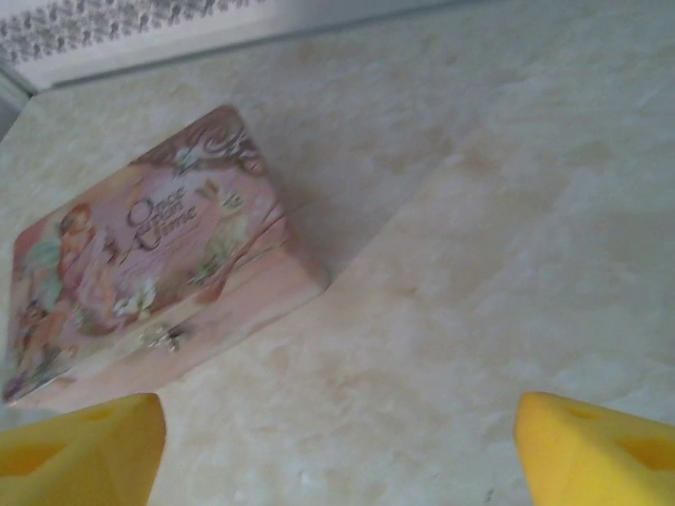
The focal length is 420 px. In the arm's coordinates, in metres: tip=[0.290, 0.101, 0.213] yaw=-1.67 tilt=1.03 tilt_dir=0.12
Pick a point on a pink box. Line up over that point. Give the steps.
Pink box: pixel (148, 253)
Going straight down, the gripper lands at: (448, 471)
Gap right in the picture ≈ -0.194 m
Gap up in the picture ≈ 0.150 m
Picture right, in the arm's axes = (cos(yaw), sin(yaw)) = (cos(-1.67), sin(-1.67)) = (-0.099, -0.995)
Picture up, in the arm's axes = (-sin(yaw), cos(yaw)) = (0.995, -0.099)
Move = gap right × picture right + gap up × picture up = -0.194 × (-0.099, -0.995) + 0.150 × (0.995, -0.099) = (0.168, 0.178) m
Target = tip + move = (0.290, 0.101) + (0.168, 0.178) = (0.458, 0.279) m
Distance to move = √(0.168² + 0.178²) = 0.245 m
Already lined up (within 0.02 m)? 0.245 ≥ 0.02, so no
